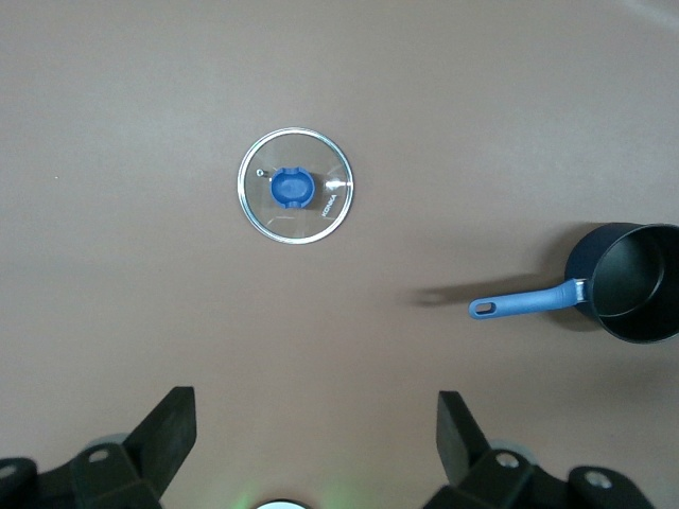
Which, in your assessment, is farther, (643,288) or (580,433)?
(580,433)

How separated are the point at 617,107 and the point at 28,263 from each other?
0.933 meters

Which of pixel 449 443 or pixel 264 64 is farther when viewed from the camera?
pixel 264 64

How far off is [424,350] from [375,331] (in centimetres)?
8.8

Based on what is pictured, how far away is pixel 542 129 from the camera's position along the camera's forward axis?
606 millimetres

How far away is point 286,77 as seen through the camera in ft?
1.945

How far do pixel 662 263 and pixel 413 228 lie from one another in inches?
15.32

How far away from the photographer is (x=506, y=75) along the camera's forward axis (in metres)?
0.592

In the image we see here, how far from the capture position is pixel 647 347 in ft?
2.193

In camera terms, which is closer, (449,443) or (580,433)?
(449,443)

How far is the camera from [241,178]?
616 mm

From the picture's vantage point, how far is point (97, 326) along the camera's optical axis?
66.3 cm

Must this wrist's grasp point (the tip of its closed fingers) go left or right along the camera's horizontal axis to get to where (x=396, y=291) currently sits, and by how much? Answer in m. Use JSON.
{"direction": "right", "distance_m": 0.095}

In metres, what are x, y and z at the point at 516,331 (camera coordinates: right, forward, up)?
(0.281, 0.663, -0.117)

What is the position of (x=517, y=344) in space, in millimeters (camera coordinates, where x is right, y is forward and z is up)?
(284, 667, -139)

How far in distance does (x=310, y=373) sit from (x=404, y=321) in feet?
0.582

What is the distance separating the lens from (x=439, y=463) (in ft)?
2.322

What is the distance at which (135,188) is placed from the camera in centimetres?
62.2

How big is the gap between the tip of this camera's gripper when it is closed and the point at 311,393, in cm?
54.6

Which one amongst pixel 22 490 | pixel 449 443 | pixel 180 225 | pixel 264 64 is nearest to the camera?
pixel 22 490

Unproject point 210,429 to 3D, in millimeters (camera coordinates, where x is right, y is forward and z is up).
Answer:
(-225, 697, -291)

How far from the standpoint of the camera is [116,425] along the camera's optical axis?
0.696m

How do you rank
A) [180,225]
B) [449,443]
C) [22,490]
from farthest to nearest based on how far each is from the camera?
[180,225]
[449,443]
[22,490]

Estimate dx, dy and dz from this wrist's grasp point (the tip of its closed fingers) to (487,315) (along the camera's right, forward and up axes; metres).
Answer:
(0.204, 0.386, -0.013)

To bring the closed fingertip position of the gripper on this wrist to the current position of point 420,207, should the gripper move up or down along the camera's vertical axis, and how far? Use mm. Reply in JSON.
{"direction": "up", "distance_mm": 141}

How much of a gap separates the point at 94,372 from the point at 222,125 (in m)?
0.458

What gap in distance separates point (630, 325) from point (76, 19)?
36.60 inches
